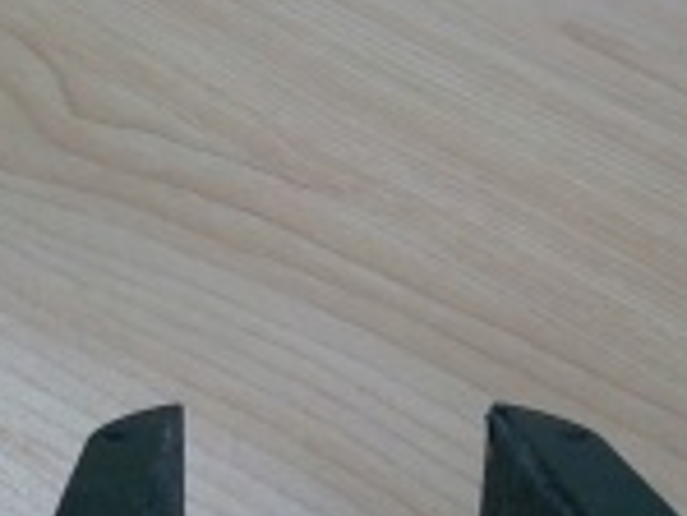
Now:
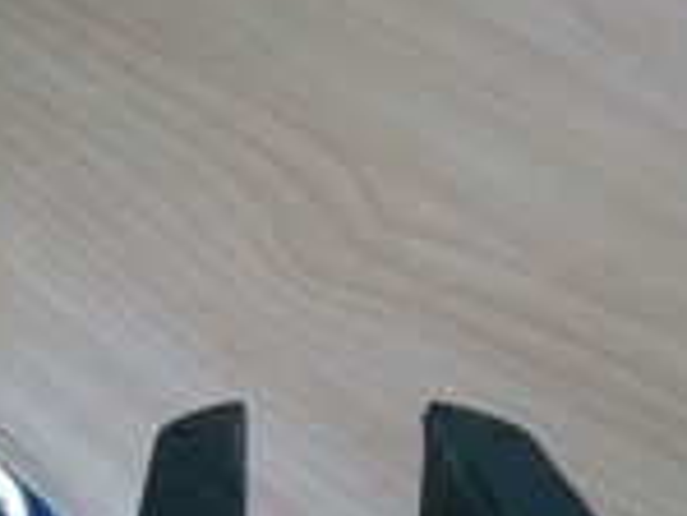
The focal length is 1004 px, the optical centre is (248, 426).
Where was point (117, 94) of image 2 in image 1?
out of view
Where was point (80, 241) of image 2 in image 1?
out of view
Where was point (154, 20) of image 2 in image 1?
out of view
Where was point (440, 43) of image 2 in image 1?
out of view
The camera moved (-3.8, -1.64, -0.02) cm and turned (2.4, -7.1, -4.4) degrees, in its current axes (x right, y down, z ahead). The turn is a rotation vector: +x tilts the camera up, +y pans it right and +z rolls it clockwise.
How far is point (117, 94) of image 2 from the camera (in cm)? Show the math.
Same point in image 1: out of view, so can't triangulate
Depth by eye ≈ 27.8 cm
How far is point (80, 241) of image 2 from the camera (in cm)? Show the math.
Same point in image 1: out of view, so can't triangulate
Depth by eye ≈ 24.1 cm
